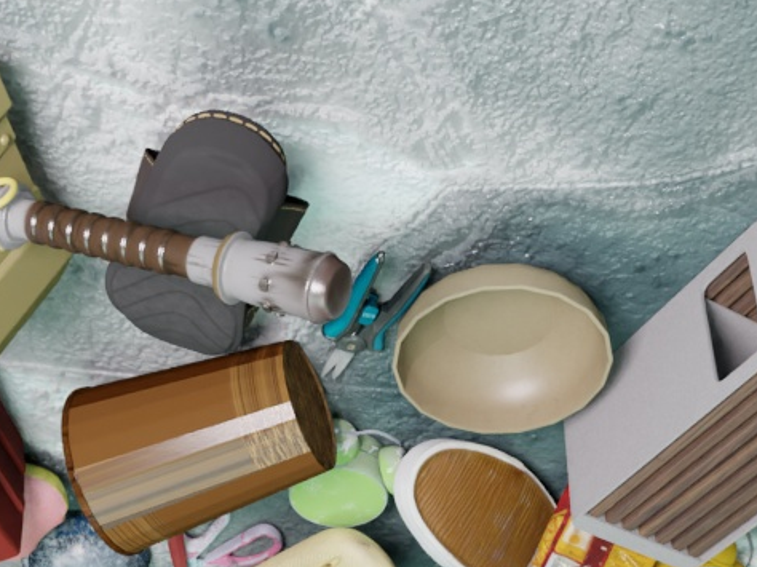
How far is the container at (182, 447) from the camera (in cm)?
108.0
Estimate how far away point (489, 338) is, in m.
1.01
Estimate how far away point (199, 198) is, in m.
0.91
